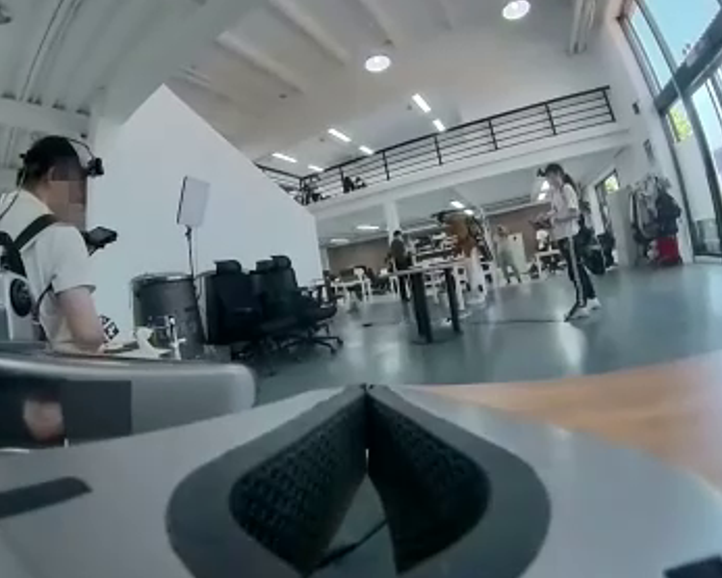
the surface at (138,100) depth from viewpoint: 1.93 m
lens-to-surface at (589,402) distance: 0.60 m
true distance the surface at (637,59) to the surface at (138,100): 6.88 m
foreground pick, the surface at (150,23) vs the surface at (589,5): the surface at (150,23)
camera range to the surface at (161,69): 1.65 m
